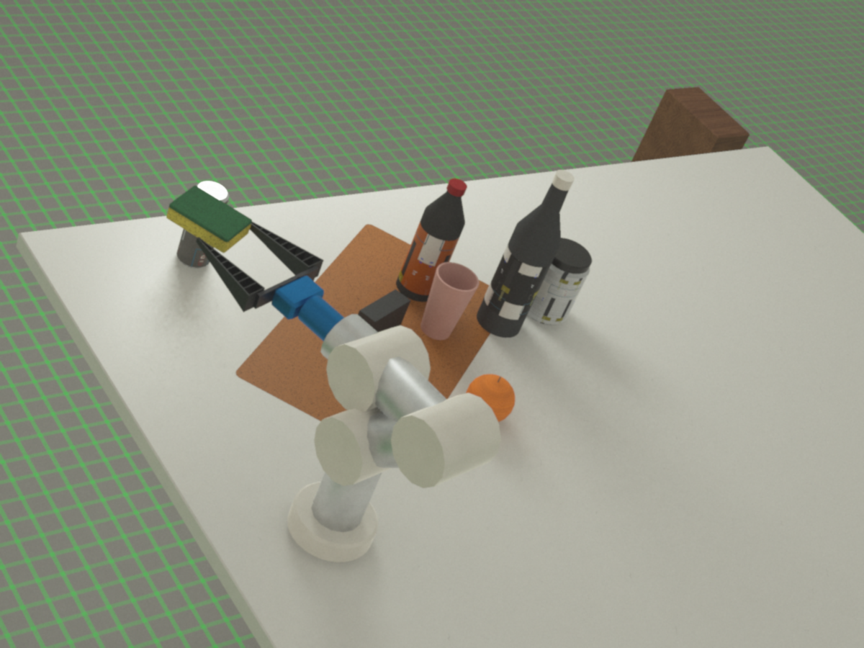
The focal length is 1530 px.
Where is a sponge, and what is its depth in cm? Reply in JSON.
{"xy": [209, 219], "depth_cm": 202.8}
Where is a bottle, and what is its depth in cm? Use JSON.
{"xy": [525, 263], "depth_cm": 238.7}
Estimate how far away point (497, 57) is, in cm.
490.6
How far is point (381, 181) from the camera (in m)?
4.133
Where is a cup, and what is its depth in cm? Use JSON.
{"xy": [448, 299], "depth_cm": 235.8}
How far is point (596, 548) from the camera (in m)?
2.171
